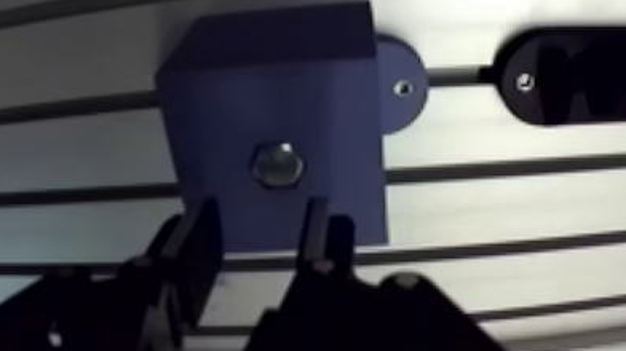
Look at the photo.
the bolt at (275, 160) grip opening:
1.8cm
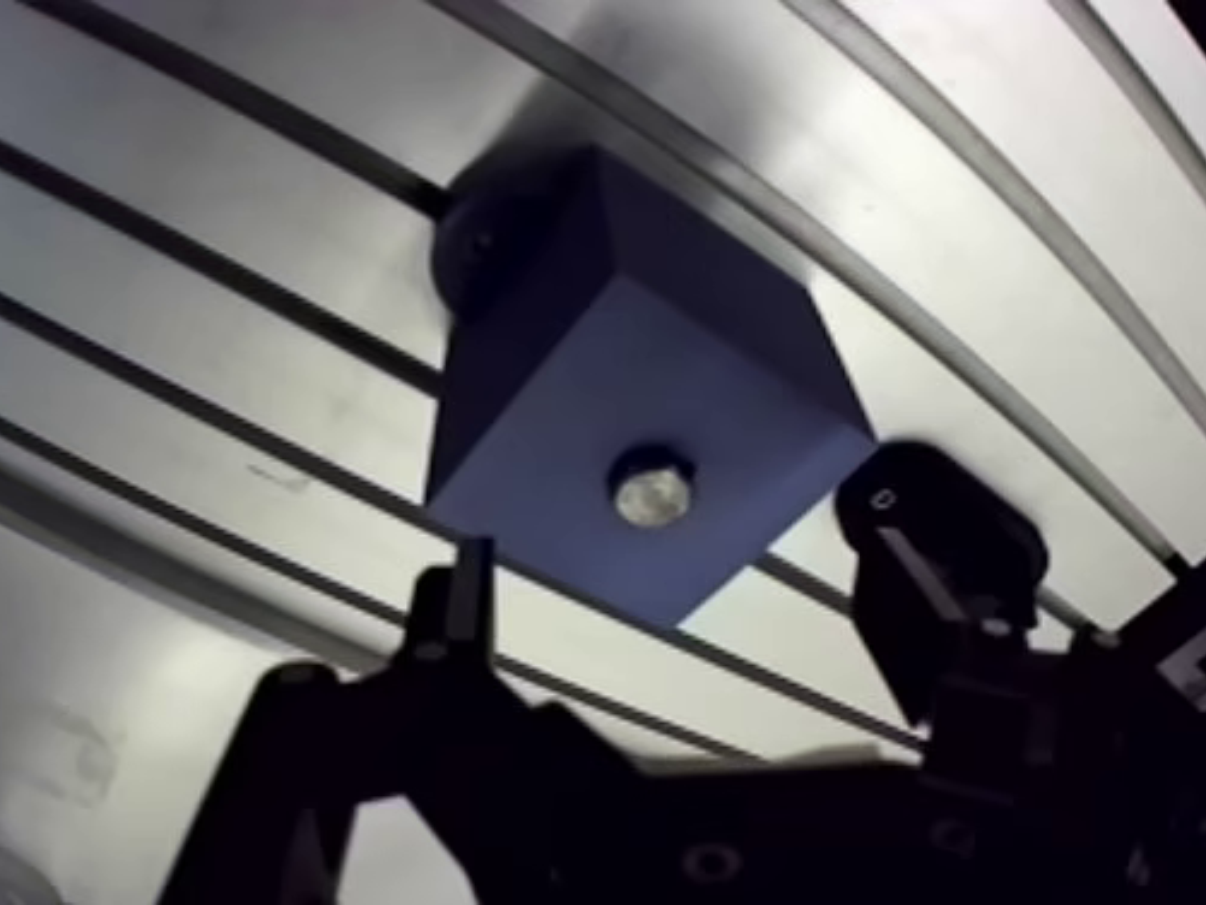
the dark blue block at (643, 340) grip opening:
9.9cm
